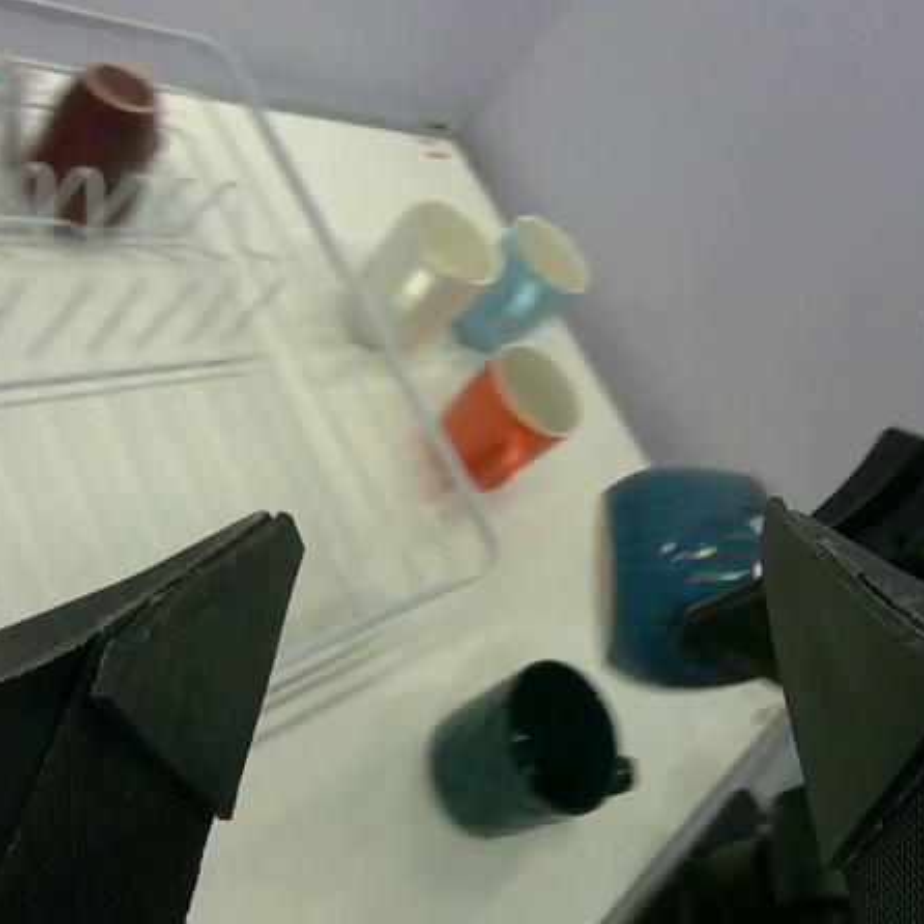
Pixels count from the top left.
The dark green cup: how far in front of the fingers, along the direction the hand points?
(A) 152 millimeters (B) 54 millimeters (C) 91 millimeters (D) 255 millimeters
(C) 91 millimeters
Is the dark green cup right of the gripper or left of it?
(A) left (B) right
(A) left
